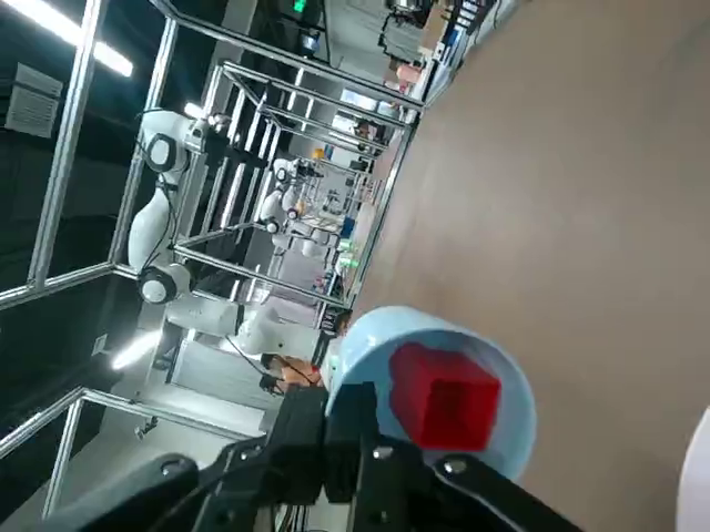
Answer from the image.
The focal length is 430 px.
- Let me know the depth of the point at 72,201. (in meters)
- approximately 3.63 m
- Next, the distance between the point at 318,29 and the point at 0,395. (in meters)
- approximately 6.00 m
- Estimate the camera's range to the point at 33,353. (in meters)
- approximately 3.78 m
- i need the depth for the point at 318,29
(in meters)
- approximately 6.43 m
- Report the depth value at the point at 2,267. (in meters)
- approximately 3.20 m
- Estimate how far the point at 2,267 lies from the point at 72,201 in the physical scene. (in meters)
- approximately 0.75 m
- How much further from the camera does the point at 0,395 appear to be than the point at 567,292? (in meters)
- approximately 3.18 m
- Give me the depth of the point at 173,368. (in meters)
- approximately 5.27 m
